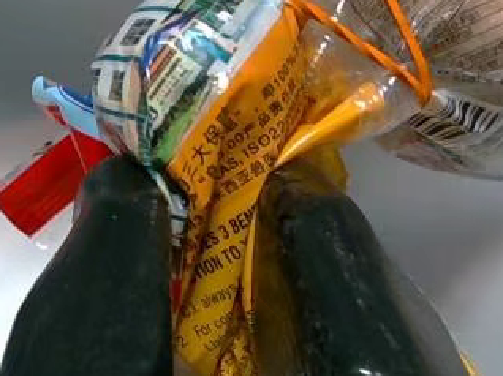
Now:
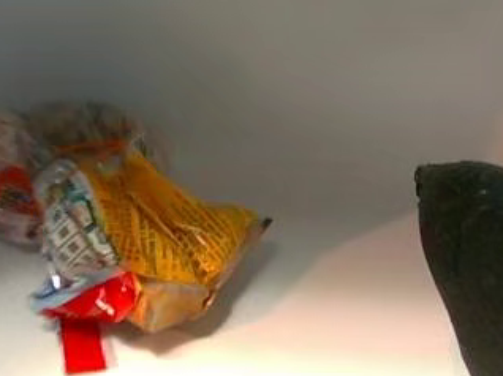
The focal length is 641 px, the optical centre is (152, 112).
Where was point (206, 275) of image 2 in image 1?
moved
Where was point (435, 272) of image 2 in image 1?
on the gripper
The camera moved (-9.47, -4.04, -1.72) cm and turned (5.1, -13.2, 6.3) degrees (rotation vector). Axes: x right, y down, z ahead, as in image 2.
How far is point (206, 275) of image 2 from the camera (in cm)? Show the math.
Same point in image 1: it moved, so can't triangulate
Depth by eye ≈ 23.1 cm
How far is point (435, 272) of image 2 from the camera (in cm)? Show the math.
Same point in image 1: it moves with the camera, so can't triangulate
Depth by eye ≈ 9.3 cm
